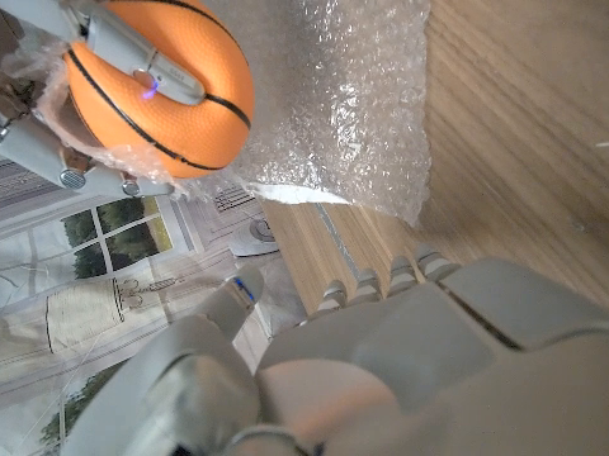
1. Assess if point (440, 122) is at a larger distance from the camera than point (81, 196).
no
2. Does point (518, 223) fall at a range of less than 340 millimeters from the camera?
yes
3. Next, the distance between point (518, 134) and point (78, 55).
234 millimeters
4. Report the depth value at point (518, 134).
143 millimeters
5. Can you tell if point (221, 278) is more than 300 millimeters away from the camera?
yes
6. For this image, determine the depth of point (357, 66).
213 millimeters
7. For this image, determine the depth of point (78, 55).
156 millimeters
